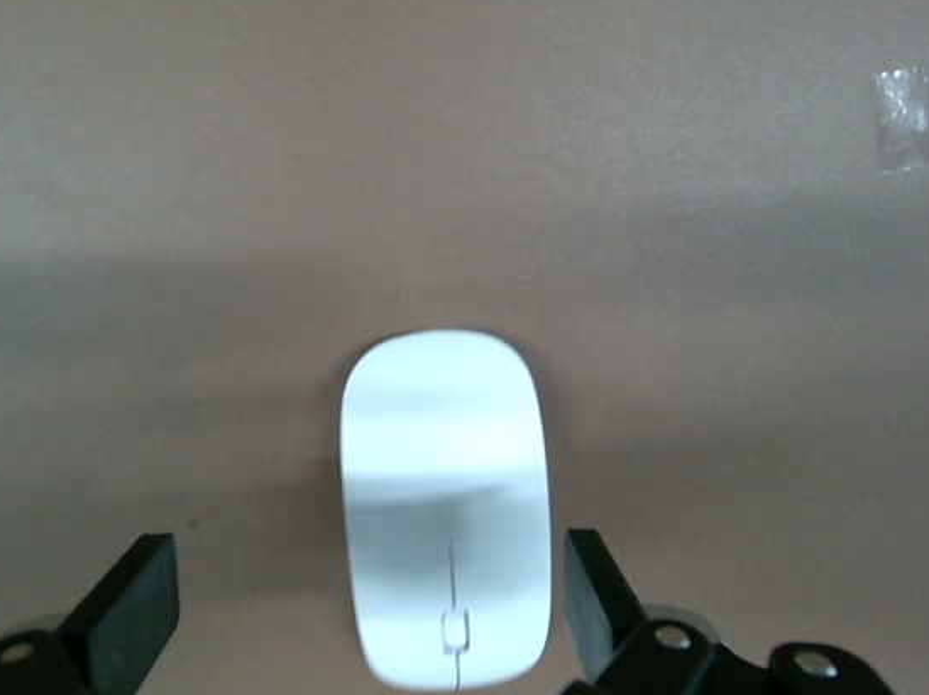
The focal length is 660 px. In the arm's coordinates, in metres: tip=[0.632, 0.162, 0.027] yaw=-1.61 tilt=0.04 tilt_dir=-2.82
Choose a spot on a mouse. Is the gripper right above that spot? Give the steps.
Mouse: at (445, 470)
Where the gripper would land: (376, 515)
Error right in the image ≈ 0.019 m
Error up in the image ≈ 0.012 m
Image right, in the arm's axes = (cos(yaw), sin(yaw)) = (cos(-1.61), sin(-1.61)) = (-0.039, -0.999)
Image up, in the arm's axes = (-sin(yaw), cos(yaw)) = (0.999, -0.039)
Move = error right × image right + error up × image up = 0.019 × (-0.039, -0.999) + 0.012 × (0.999, -0.039) = (0.011, -0.019) m
Target = tip + move = (0.632, 0.162) + (0.011, -0.019) = (0.643, 0.143) m
Length of the move = √(0.011² + (-0.019)²) = 0.022 m
Lined up (within 0.02 m)? 0.022 ≥ 0.02, so no
